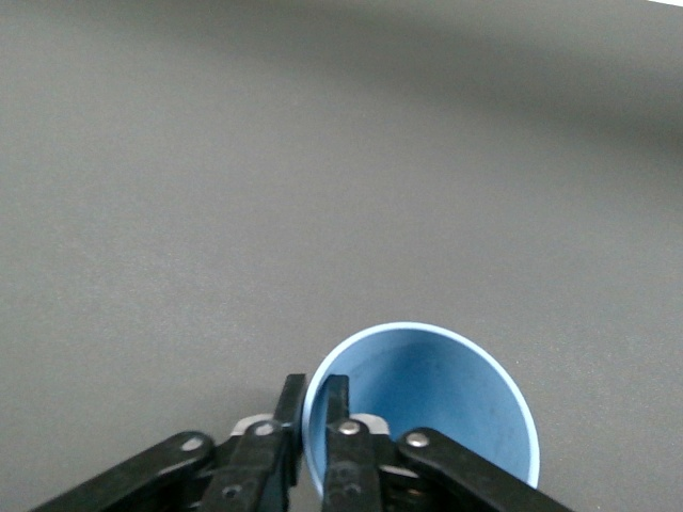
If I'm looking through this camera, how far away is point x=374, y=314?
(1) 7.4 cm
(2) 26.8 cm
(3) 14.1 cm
2
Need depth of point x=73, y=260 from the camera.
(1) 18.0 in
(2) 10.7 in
2
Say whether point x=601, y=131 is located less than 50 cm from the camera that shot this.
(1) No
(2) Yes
2
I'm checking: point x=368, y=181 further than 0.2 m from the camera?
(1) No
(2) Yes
2
